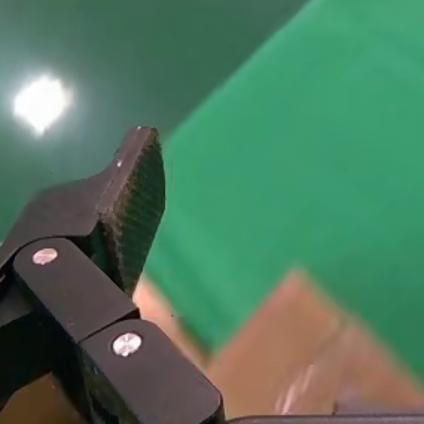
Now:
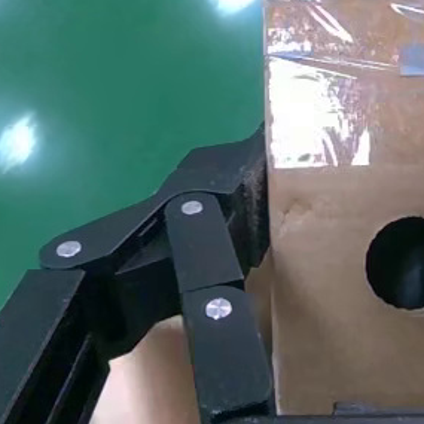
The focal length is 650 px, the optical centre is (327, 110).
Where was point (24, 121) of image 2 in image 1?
out of view
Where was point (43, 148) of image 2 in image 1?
out of view
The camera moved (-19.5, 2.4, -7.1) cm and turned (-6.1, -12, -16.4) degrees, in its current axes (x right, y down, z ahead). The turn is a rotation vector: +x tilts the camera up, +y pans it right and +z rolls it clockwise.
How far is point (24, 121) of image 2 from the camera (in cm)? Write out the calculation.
In image 1: out of view, so can't triangulate
Depth ≈ 67.0 cm
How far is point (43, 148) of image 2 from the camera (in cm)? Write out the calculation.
In image 1: out of view, so can't triangulate
Depth ≈ 66.0 cm
